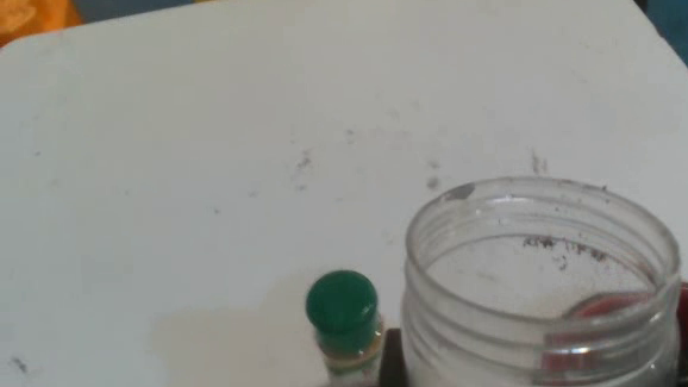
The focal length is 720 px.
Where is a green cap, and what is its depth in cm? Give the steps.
Position in the image: (342, 300)
Edge pixels: (341, 270), (341, 353)
Apparent span = 353 - 270 = 83 px
Physical span ≈ 4.0 cm
Depth = focal length · physical span / apparent span = 720 · 4.0 / 83 = 34.7 cm
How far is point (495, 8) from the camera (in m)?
0.66
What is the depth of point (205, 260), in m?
0.50
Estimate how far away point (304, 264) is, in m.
0.49
